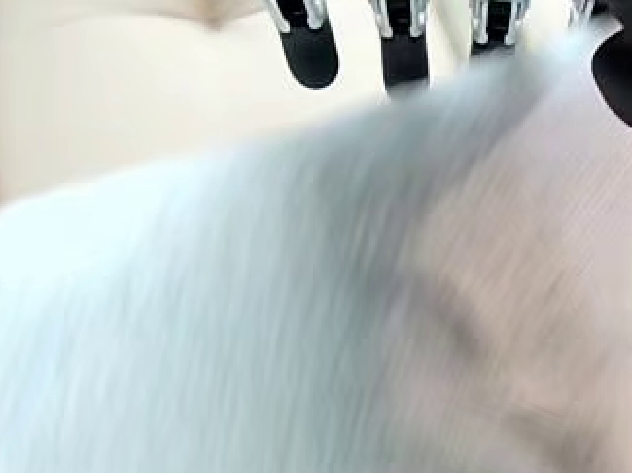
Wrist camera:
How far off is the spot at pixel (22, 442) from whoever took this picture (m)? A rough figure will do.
0.17 m
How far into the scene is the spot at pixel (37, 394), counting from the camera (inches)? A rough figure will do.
7 in
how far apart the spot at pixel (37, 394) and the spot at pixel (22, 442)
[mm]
12 mm
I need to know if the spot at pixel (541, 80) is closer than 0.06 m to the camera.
no
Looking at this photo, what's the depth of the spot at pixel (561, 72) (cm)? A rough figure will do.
13 cm
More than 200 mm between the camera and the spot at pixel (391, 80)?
no
